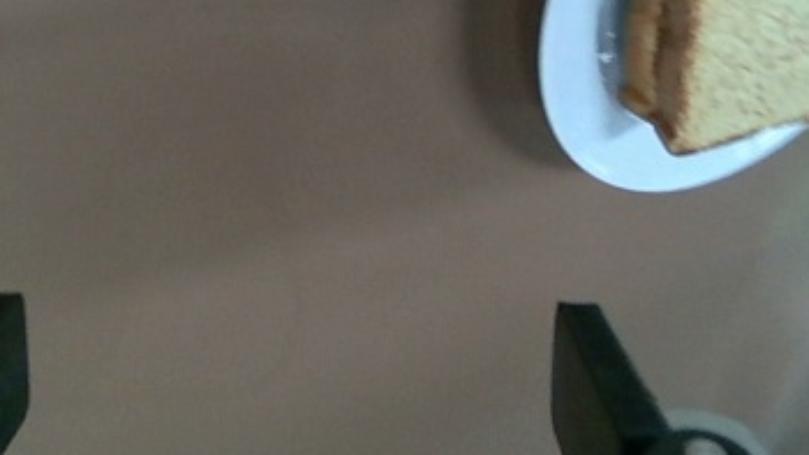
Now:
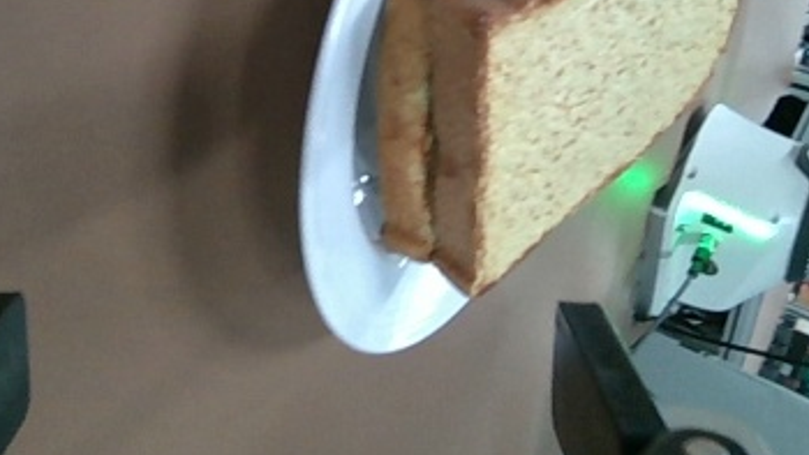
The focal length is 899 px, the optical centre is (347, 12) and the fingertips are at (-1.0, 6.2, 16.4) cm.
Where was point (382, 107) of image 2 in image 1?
out of view
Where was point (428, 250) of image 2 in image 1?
[650, 110]
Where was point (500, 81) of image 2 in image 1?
out of view
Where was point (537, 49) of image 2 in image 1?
out of view
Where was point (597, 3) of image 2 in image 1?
out of view
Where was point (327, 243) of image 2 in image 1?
[562, 73]
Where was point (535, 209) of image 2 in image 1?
[743, 102]
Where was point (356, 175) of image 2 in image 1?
[600, 30]
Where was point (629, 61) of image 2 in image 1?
out of view
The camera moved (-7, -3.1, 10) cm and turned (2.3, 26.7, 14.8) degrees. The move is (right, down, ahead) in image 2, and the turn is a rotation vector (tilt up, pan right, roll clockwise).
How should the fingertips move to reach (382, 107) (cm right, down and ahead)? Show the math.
Same point in image 1: out of view, so can't triangulate
Estimated depth ≈ 26.5 cm
Right of the camera = (x - centre x) * depth / focal length = (382 - 347) * 26.5 / 899 = 1.0 cm
Down from the camera = (y - centre y) * depth / focal length = (107 - 12) * 26.5 / 899 = 2.8 cm
Offset = (right, down, depth) - fingertips = (1.0, 2.8, 26.5) - (-1.0, 6.2, 16.4) = (2.0, -3.4, 10.1) cm
Would the fingertips close on that exact spot? no
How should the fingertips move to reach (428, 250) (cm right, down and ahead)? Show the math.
Same point in image 1: (650, 110)
Lens distortion: small
Corrected for the turn = (650, 110) rotated by (-2.3, -26.7, -14.8) degrees = (243, 117)
Parallax in x = 243 - 428 = -185 px
Pixels from centre = 243 - 347 = -104 px
Depth = (focal length * move right - pixels from centre * move ahead) / parallax = (899 * (-7) - (-104) * 10) / (-185) = (-6293 - (-1040)) / (-185) = -5253 / (-185) = 28.4 cm
Right of the camera = (x - centre x) * depth / focal length = (428 - 347) * 28.4 / 899 = 2.6 cm
Down from the camera = (y - centre y) * depth / focal length = (250 - 12) * 28.4 / 899 = 7.5 cm
Offset = (right, down, depth) - fingertips = (2.6, 7.5, 28.4) - (-1.0, 6.2, 16.4) = (3.6, 1.3, 12.0) cm
Would the fingertips close on that exact spot? no
